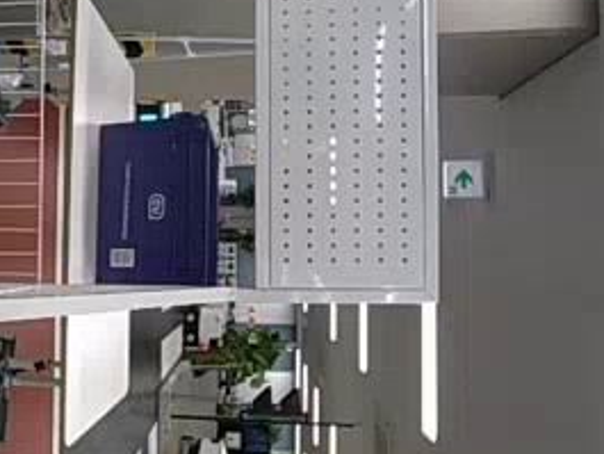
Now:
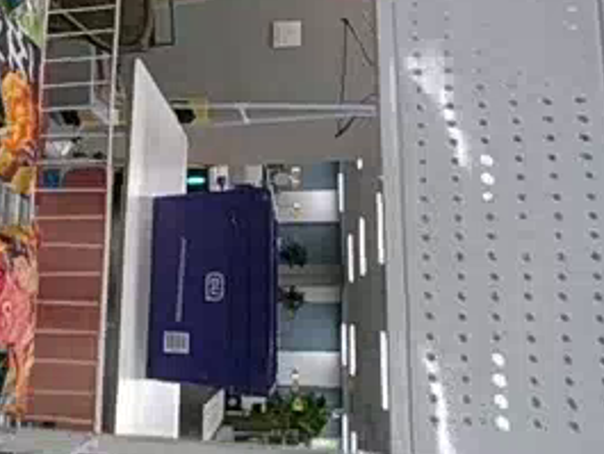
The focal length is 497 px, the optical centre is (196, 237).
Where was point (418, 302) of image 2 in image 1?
[278, 176]
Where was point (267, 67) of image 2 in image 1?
[213, 1]
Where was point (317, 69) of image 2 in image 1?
hidden
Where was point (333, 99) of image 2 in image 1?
hidden
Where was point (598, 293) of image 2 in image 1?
[404, 168]
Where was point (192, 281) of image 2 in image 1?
[136, 202]
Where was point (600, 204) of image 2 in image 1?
[409, 103]
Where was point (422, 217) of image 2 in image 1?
[284, 112]
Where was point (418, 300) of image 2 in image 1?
[278, 174]
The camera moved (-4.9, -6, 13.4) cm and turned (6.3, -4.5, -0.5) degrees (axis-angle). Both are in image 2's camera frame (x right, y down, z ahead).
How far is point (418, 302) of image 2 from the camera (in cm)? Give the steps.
Match in image 1: (278, 176)
Lens distortion: small
Without the rotation = (278, 176) rotated by (-6.3, 4.5, 0.5) degrees = (318, 231)
Shift in x = 318 − 418 = -100 px
Pixels from centre = 318 − 196 = 122 px
Depth = (focal length × move right − pixels from centre × move ahead) ÷ shift = (497 × (-4.9) − 122 × 13.4) ÷ (-100) = (-2435.3 − 1634.8) ÷ (-100) = -4070.1 ÷ (-100) = 40.7 cm
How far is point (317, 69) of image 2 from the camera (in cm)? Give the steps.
Match in image 1: hidden, so can't triangulate
Depth ≈ 218.5 cm
